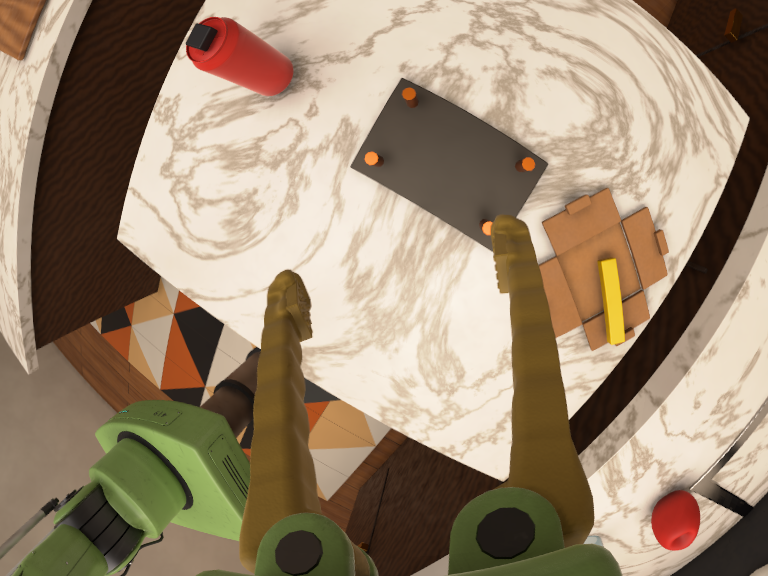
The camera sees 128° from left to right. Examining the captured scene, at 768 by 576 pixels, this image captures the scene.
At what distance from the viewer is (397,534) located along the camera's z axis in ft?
3.205

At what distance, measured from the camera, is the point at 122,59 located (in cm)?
67.9

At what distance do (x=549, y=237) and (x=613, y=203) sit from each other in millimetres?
106

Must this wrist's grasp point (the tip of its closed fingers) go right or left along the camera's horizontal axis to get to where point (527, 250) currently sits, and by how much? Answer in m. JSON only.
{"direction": "right", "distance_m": 0.050}

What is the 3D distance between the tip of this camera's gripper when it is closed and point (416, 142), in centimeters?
29.2

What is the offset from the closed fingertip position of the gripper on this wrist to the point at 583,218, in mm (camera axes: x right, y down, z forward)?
(255, -78, 218)

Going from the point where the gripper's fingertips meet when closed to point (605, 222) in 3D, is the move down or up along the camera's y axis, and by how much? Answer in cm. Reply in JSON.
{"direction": "up", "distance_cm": 7.5}

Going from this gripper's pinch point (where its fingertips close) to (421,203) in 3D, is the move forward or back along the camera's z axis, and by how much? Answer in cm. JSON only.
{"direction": "forward", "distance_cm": 25.5}

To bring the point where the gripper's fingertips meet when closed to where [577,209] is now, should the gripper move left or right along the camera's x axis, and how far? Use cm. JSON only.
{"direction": "right", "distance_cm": 23.9}

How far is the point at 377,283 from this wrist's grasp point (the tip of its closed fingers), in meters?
0.305

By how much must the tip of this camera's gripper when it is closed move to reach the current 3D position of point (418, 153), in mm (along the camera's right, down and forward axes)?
(37, -158, 238)

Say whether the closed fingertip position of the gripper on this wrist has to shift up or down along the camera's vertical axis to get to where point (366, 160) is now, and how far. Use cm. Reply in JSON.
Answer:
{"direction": "up", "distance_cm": 13.7}

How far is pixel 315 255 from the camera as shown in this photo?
482 millimetres

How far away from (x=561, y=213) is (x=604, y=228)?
0.068m

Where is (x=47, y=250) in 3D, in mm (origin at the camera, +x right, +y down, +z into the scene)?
(-1170, -130, 777)

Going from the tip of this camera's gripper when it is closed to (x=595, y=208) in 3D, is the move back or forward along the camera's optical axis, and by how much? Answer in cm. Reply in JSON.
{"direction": "forward", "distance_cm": 21.1}

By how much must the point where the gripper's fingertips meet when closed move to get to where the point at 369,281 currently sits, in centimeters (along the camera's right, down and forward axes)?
(-2.7, 0.4, 30.6)

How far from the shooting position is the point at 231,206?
483 mm

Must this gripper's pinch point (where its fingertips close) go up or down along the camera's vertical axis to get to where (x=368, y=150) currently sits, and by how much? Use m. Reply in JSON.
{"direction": "up", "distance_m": 0.165}

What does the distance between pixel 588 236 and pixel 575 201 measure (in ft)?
0.174
